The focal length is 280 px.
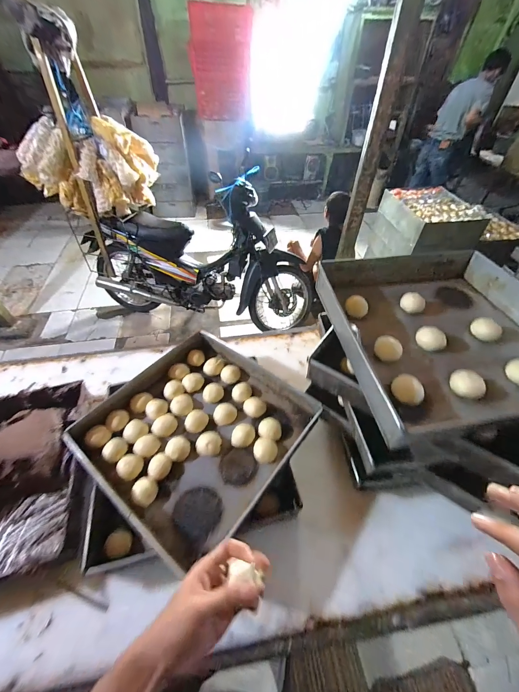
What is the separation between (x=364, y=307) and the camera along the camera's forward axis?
0.626 meters

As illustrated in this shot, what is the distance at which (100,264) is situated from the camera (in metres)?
2.225

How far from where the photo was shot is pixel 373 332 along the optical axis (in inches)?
24.22

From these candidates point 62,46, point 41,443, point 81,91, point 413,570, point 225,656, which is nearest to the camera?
point 225,656

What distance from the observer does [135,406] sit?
68.2cm

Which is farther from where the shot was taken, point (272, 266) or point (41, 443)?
point (272, 266)

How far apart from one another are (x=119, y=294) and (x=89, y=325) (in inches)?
13.88

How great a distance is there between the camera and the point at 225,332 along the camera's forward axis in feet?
7.337

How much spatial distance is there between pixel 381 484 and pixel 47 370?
38.42 inches

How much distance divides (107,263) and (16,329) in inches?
36.99

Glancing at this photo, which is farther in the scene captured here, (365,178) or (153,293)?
(153,293)

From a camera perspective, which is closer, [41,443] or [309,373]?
[309,373]

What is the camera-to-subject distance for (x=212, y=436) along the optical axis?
2.071ft

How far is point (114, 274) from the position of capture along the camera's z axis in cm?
219.3

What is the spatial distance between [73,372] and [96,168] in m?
1.344

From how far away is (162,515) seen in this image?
553 millimetres

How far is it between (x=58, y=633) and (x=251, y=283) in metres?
1.775

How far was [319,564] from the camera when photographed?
551mm

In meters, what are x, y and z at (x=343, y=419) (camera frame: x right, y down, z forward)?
(0.186, 0.163, 0.620)

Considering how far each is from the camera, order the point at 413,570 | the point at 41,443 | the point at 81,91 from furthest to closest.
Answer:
the point at 81,91 → the point at 41,443 → the point at 413,570

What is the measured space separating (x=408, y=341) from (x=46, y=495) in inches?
34.51

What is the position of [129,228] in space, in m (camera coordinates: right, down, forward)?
(-0.881, -0.799, 1.908)

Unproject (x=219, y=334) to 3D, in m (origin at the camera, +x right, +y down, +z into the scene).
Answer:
(-0.328, -0.097, 2.285)
